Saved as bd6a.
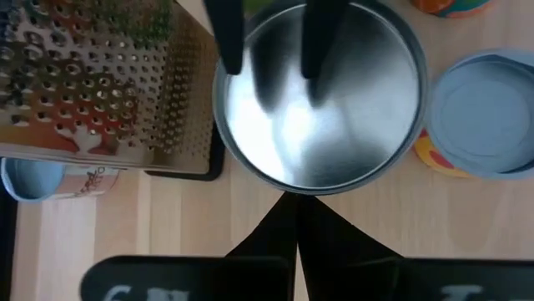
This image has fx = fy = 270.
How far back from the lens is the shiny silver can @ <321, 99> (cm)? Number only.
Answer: 9.3
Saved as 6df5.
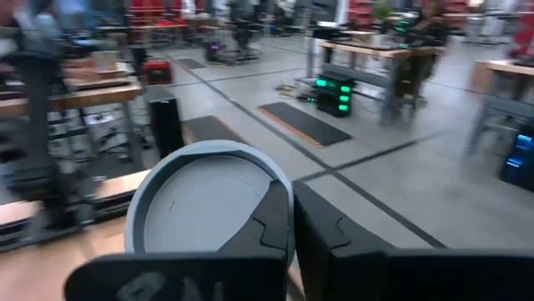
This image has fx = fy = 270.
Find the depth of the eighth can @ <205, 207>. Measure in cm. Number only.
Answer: 11.2
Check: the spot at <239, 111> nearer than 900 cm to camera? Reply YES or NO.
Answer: YES
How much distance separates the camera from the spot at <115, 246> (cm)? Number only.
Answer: 56.1
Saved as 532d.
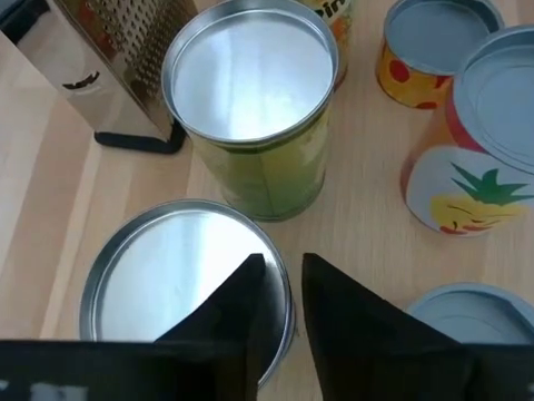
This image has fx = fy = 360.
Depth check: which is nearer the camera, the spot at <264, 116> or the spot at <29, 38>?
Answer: spot at <264, 116>
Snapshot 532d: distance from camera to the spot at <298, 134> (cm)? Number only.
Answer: 13.4
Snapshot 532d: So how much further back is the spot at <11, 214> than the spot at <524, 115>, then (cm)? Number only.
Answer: 14.5
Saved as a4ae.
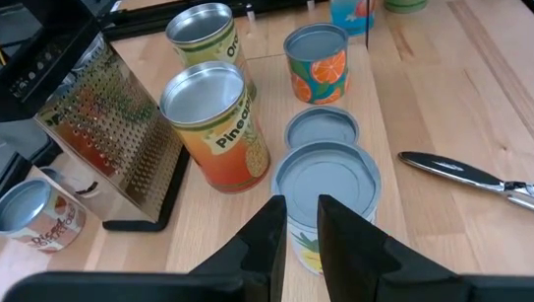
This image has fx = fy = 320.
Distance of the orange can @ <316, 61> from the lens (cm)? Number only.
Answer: 30.2
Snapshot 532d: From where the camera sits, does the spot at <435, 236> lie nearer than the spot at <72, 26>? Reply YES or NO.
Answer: NO
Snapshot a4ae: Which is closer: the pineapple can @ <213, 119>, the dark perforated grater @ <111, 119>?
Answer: pineapple can
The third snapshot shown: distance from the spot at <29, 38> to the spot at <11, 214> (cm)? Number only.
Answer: 16.1
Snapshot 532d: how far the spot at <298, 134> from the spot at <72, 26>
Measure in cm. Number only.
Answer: 13.6
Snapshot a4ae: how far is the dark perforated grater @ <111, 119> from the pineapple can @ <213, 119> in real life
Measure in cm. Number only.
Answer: 12.3
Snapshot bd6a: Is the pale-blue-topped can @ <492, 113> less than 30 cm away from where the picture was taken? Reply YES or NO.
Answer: YES
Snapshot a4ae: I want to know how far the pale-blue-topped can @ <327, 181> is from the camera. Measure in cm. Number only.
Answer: 19.6
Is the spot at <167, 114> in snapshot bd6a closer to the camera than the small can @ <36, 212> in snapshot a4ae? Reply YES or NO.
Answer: YES
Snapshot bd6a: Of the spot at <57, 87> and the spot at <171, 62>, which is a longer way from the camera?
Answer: spot at <171, 62>
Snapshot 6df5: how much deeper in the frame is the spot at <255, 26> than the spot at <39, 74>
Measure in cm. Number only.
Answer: 579.5
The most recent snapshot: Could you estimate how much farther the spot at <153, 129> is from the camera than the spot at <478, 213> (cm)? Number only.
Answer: 6.6
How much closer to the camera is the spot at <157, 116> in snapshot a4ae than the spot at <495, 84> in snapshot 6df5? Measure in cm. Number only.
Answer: 210.9
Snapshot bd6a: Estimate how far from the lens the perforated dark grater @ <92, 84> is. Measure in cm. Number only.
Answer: 12.2
